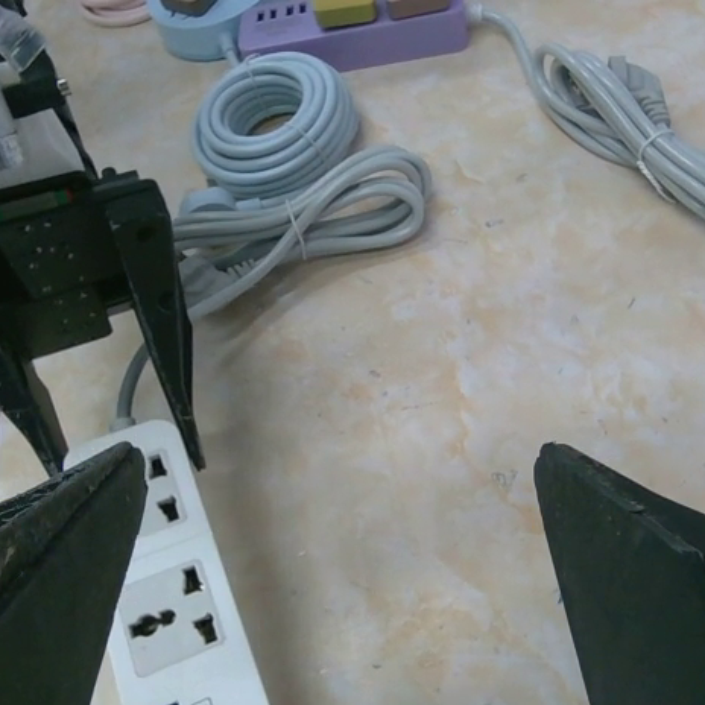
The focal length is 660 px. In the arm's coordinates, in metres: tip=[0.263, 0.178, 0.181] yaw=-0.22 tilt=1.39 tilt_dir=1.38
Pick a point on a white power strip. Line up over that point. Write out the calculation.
White power strip: at (184, 669)
Where the gripper would land: (407, 600)
Error right in the image ≈ -0.077 m
Error up in the image ≈ -0.034 m
Image right, in the arm's axes = (cos(yaw), sin(yaw)) = (cos(-0.22), sin(-0.22)) = (0.976, -0.218)
Image up, in the arm's axes = (-sin(yaw), cos(yaw)) = (0.218, 0.976)
Move = error right × image right + error up × image up = -0.077 × (0.976, -0.218) + (-0.034) × (0.218, 0.976) = (-0.083, -0.016) m
Goal = tip + move = (0.263, 0.178) + (-0.083, -0.016) = (0.180, 0.162) m
Distance to move = √((-0.083)² + (-0.016)²) = 0.085 m
Already lined up (within 0.02 m)? 0.085 ≥ 0.02, so no
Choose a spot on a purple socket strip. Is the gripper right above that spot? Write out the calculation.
Purple socket strip: at (386, 41)
Where the gripper would land: (407, 600)
Error right in the image ≈ 0.003 m
Error up in the image ≈ 0.364 m
Image right, in the arm's axes = (cos(yaw), sin(yaw)) = (cos(-0.22), sin(-0.22)) = (0.976, -0.218)
Image up, in the arm's axes = (-sin(yaw), cos(yaw)) = (0.218, 0.976)
Move = error right × image right + error up × image up = 0.003 × (0.976, -0.218) + 0.364 × (0.218, 0.976) = (0.082, 0.355) m
Goal = tip + move = (0.263, 0.178) + (0.082, 0.355) = (0.345, 0.533) m
Distance to move = √(0.082² + 0.355²) = 0.364 m
Lined up (within 0.02 m)? 0.364 ≥ 0.02, so no
